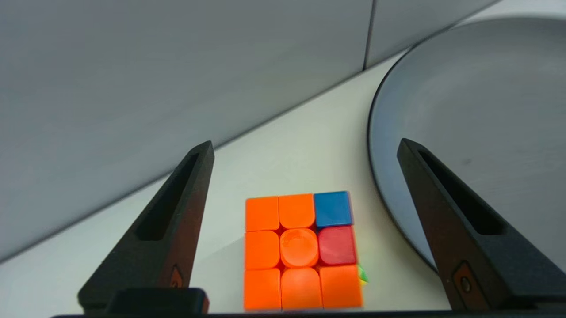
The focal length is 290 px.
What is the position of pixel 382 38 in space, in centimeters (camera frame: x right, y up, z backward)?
(8.0, 10.5, -23.9)

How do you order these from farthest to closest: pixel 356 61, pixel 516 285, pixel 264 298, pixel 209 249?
pixel 356 61, pixel 209 249, pixel 264 298, pixel 516 285

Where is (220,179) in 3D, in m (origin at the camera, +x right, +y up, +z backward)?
(-0.056, -0.014, -0.238)

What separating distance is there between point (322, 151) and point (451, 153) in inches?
3.82

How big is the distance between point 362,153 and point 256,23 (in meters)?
0.125

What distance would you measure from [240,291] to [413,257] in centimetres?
12.1

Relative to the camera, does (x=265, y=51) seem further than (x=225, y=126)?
No

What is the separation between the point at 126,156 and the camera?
0.677ft

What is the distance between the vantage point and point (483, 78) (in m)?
0.231

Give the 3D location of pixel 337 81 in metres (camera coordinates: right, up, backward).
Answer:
(0.045, 0.073, -0.256)

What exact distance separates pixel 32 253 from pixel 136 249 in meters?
0.244

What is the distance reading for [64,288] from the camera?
21.8 centimetres

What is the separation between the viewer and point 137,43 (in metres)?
0.147

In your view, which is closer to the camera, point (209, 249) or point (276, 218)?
point (276, 218)

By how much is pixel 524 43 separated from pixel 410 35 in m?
0.089

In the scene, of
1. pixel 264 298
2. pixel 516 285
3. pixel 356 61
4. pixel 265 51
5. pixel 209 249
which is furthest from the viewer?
pixel 356 61

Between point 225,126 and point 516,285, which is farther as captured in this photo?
point 225,126

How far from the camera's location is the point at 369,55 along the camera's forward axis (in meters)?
0.250

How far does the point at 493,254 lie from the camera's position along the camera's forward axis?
0.069 meters

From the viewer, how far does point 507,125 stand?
214 mm

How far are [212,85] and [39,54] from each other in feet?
0.292

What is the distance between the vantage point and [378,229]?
0.669ft

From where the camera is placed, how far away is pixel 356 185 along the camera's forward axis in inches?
8.67
